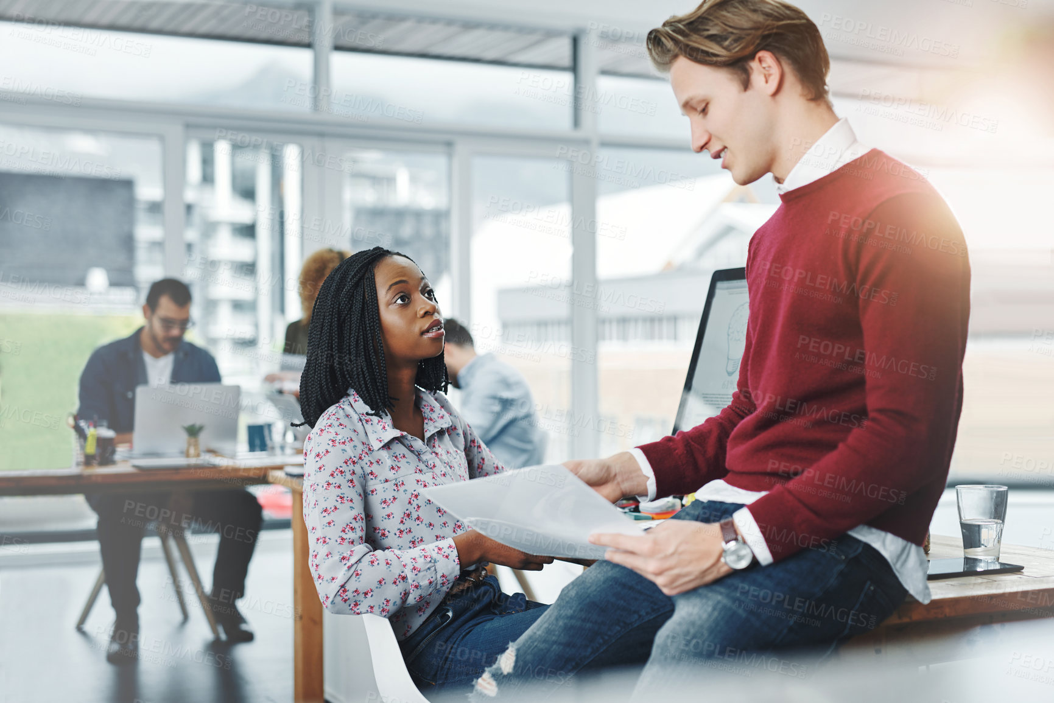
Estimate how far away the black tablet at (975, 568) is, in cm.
144.0
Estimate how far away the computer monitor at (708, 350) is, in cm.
206.6
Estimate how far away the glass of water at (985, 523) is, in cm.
161.4
